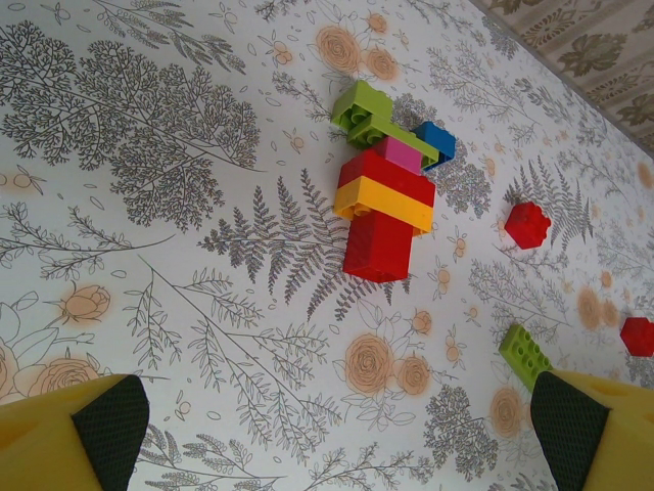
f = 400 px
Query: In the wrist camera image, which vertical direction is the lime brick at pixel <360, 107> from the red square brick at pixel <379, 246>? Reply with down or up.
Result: Up
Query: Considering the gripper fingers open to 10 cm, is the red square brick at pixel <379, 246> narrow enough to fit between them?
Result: Yes
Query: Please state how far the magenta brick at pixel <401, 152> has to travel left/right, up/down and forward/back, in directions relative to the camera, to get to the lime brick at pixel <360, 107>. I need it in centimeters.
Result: 2.9 cm to the left; 3.0 cm up; 0.6 cm back
